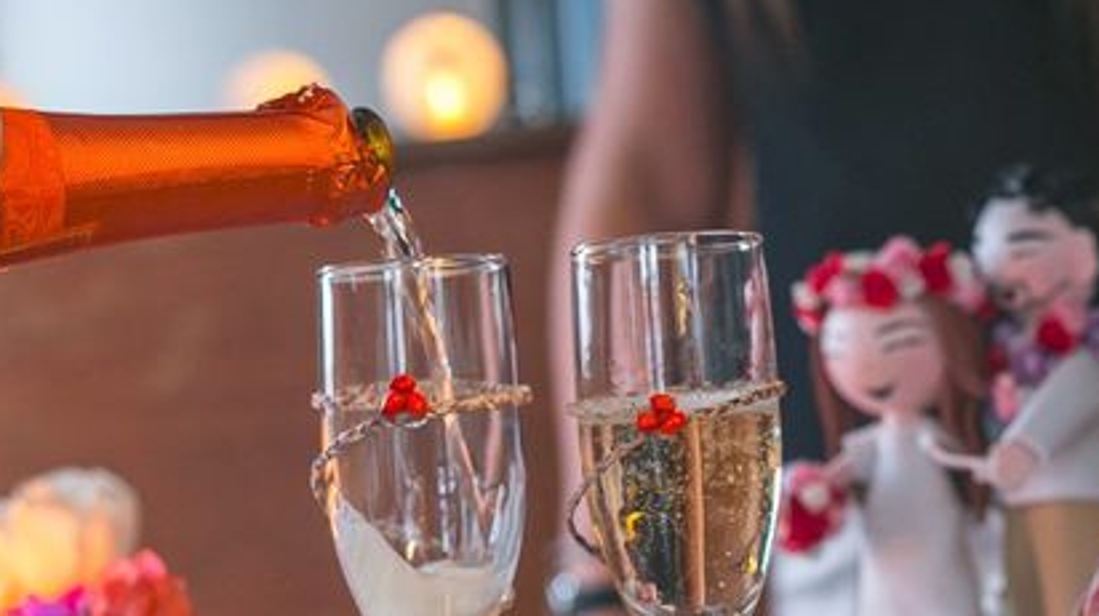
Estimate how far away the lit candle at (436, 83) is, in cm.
378.9
